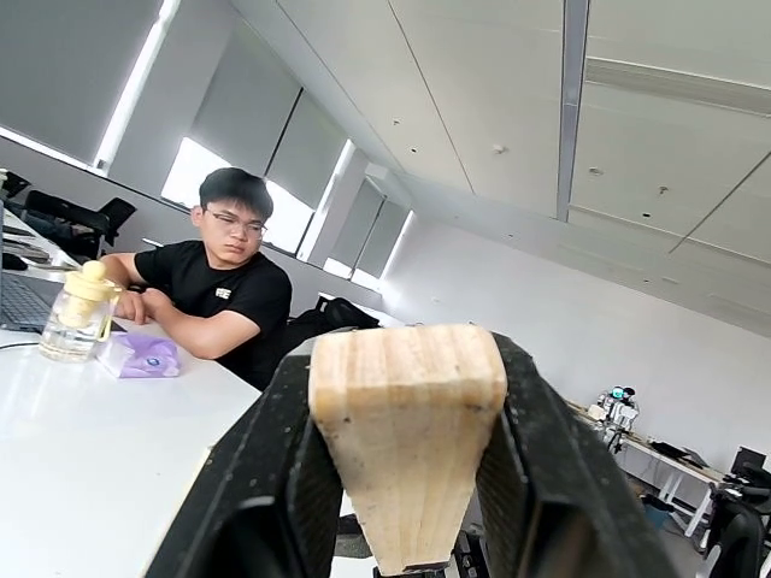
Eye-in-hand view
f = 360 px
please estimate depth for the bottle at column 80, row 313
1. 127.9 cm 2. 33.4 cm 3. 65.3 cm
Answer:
3. 65.3 cm
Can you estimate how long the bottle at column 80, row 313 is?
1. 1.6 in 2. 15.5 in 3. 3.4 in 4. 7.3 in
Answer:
4. 7.3 in
